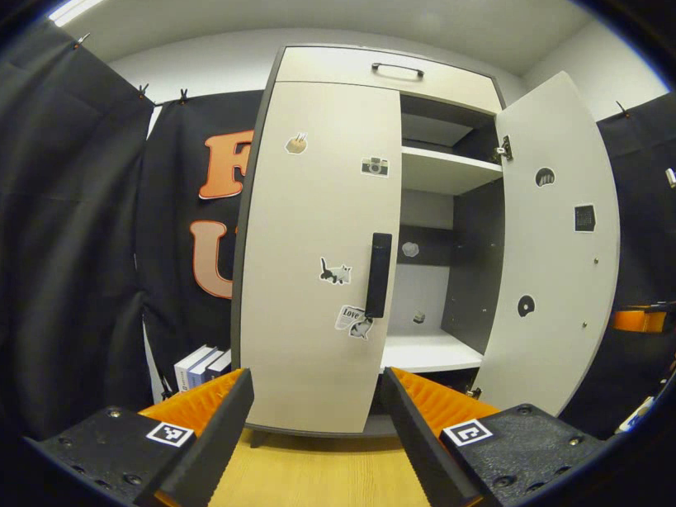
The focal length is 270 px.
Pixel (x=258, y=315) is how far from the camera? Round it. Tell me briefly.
It's about 43 centimetres away.

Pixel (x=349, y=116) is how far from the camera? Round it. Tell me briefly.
It's about 43 centimetres away.

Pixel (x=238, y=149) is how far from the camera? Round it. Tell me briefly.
It's about 94 centimetres away.

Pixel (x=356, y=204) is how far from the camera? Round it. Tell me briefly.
It's about 43 centimetres away.

